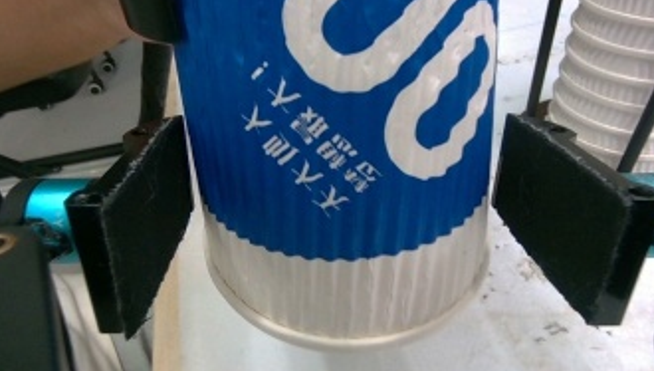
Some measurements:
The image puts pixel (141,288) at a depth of eight centimetres.
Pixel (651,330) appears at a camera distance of nineteen centimetres.
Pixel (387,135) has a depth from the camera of nine centimetres.
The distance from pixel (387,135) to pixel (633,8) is eighteen centimetres.
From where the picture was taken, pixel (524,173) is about ten centimetres away.
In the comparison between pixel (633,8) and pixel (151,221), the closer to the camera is pixel (151,221).
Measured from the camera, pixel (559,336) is nineteen centimetres away.
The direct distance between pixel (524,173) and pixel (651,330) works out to fourteen centimetres.
